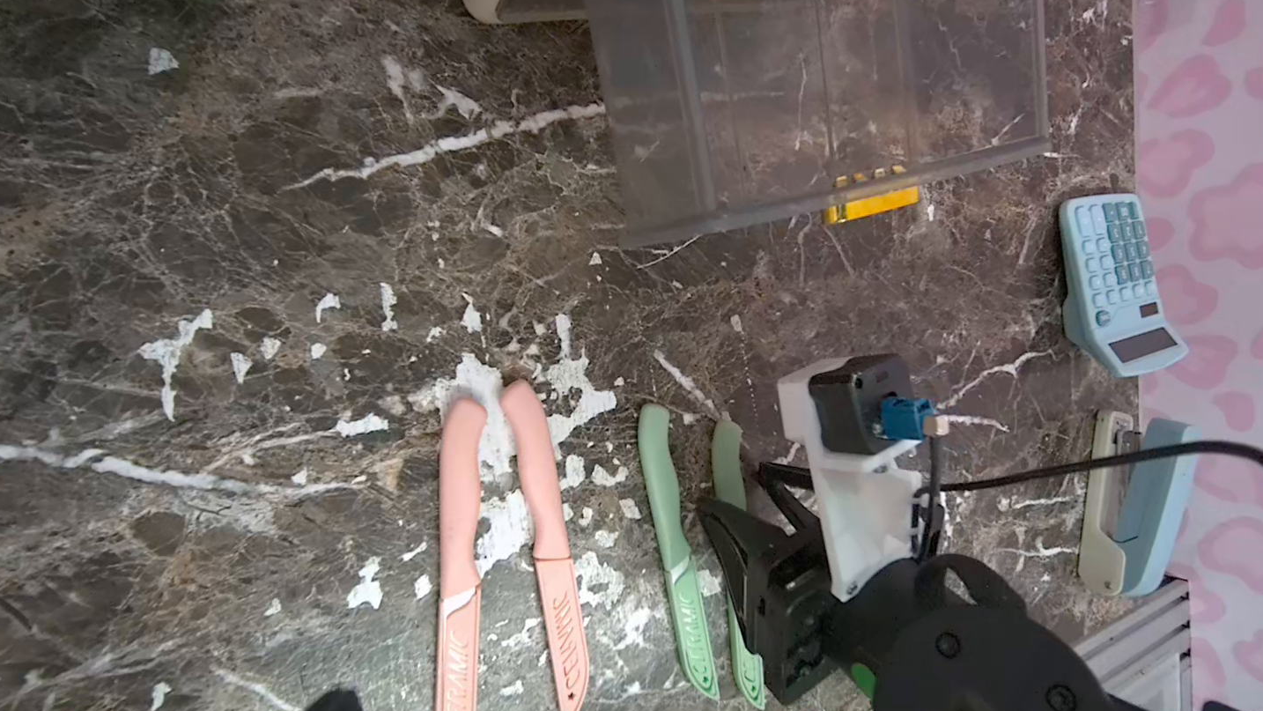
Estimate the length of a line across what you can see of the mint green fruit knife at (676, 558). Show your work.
Physical span ≈ 16.3 cm
Endpoints: (649, 403), (700, 691)
Span in pixels = √((700 − 649)² + (691 − 403)²) = 292 px
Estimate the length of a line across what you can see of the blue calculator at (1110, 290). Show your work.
Physical span ≈ 14.8 cm
Endpoints: (1080, 197), (1138, 375)
Span in pixels = √((1138 − 1080)² + (375 − 197)²) = 187 px
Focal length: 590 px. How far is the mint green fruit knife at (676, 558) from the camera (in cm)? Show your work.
Distance = focal length × physical span ÷ span in pixels = 590 × 16.3 ÷ 292 = 32.9 cm
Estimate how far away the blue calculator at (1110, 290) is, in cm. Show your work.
Distance = focal length × physical span ÷ span in pixels = 590 × 14.8 ÷ 187 = 46.7 cm
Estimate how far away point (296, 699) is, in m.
0.256
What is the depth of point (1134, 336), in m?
0.510
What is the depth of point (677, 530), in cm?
33.4
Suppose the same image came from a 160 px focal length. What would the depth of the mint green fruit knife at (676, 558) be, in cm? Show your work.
Distance = focal length × physical span ÷ span in pixels = 160 × 16.3 ÷ 292 = 8.9 cm
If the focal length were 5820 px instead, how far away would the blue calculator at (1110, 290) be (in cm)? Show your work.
Distance = focal length × physical span ÷ span in pixels = 5820 × 14.8 ÷ 187 = 460.6 cm
